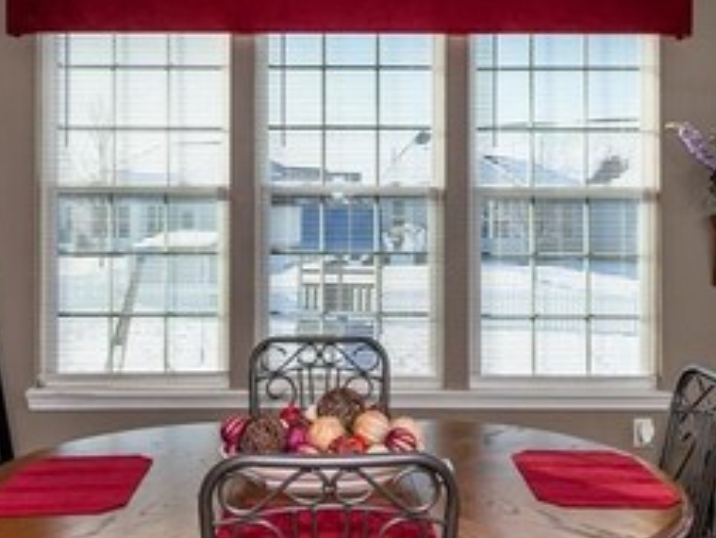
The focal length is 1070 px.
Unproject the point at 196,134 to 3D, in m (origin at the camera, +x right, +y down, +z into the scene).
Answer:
(-0.68, -0.57, 4.48)

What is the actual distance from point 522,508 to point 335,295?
2352 millimetres

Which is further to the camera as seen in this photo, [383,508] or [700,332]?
[700,332]

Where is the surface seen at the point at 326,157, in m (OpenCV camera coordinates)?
(-0.13, -0.47, 4.49)

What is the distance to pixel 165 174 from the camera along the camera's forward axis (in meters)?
4.50

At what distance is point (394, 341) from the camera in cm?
455

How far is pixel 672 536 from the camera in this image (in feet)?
6.92

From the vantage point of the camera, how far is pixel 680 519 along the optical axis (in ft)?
7.21

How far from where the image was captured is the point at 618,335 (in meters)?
4.56

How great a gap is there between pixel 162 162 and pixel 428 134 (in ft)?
3.69

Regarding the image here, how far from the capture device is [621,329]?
4.56 m

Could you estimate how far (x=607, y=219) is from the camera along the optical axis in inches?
178

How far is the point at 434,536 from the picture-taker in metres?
1.98

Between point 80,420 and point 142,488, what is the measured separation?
7.27ft

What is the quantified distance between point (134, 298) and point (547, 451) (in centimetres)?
229

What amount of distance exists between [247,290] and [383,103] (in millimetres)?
968

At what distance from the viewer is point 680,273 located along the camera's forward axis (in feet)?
14.7

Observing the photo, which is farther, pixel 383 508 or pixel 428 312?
pixel 428 312

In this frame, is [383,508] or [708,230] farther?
[708,230]

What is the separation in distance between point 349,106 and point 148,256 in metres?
1.05

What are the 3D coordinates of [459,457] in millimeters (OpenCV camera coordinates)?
(253, 465, 2695)
